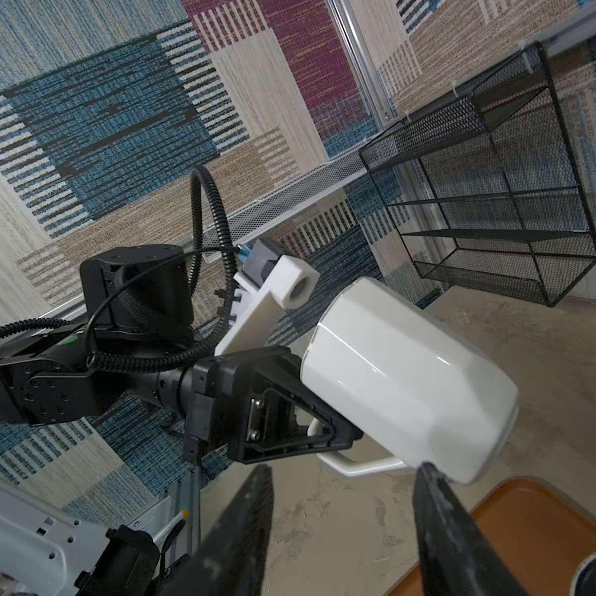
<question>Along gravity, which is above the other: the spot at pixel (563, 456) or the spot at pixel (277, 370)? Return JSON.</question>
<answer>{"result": "spot at pixel (277, 370)"}</answer>
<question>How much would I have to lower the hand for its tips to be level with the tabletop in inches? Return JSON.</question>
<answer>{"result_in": 12.1}</answer>
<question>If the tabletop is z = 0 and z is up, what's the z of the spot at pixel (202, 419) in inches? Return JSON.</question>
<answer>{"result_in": 11.4}</answer>
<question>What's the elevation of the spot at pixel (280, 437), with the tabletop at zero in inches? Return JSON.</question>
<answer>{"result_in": 9.8}</answer>
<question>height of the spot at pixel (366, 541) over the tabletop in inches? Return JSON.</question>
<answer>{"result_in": 0.0}</answer>
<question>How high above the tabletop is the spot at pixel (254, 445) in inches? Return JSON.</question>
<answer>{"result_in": 10.1}</answer>
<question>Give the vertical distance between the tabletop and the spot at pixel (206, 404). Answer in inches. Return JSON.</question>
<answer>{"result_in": 11.7}</answer>
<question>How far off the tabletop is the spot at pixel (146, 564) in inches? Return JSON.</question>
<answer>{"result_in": 3.8}</answer>
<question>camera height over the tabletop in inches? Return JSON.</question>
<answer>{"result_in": 14.9}</answer>
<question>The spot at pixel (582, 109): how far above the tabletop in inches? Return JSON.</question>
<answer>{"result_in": 11.1}</answer>
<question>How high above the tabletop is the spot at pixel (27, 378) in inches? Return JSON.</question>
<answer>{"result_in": 14.1}</answer>
